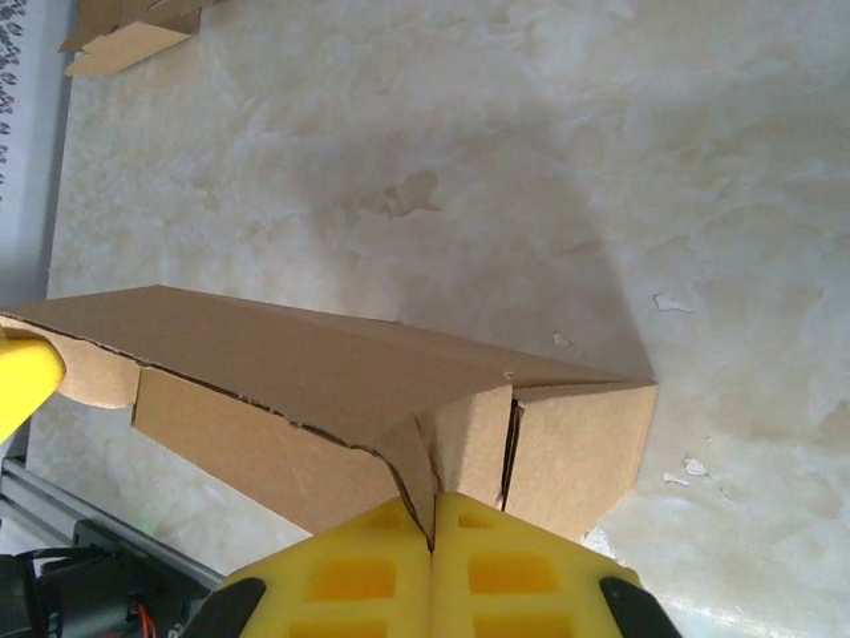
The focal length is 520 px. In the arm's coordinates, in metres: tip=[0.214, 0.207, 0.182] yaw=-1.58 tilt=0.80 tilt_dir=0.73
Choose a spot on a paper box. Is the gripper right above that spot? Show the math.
Paper box: pixel (307, 400)
Where the gripper would land: (524, 485)
Gap right in the image ≈ -0.014 m
Gap up in the image ≈ 0.021 m
Image right, in the arm's axes = (cos(yaw), sin(yaw)) = (cos(-1.58), sin(-1.58)) = (-0.009, -1.000)
Image up, in the arm's axes = (-sin(yaw), cos(yaw)) = (1.000, -0.009)
Move = gap right * image right + gap up * image up = -0.014 * (-0.009, -1.000) + 0.021 * (1.000, -0.009) = (0.021, 0.014) m
Goal = tip + move = (0.214, 0.207) + (0.021, 0.014) = (0.235, 0.221) m
Distance to move = sqrt(0.021^2 + 0.014^2) = 0.025 m
Lined up (within 0.02 m)? 0.025 >= 0.02, so no
